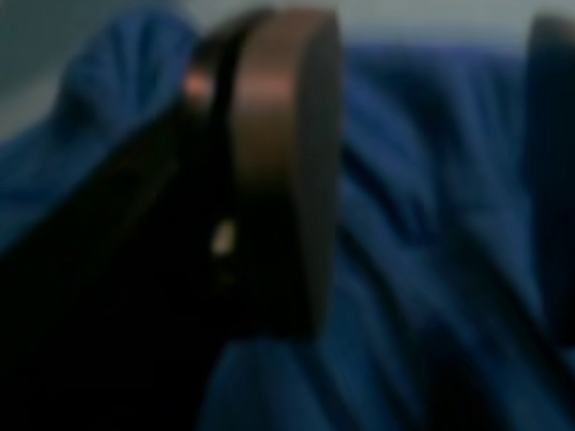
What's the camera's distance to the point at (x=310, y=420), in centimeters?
18.8cm

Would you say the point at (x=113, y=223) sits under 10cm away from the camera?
Yep

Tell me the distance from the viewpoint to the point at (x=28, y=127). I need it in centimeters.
28.4cm

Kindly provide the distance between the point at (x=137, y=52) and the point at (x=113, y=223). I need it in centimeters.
18.5cm

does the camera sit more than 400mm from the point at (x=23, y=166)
Nope

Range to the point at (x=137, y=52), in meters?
0.252m

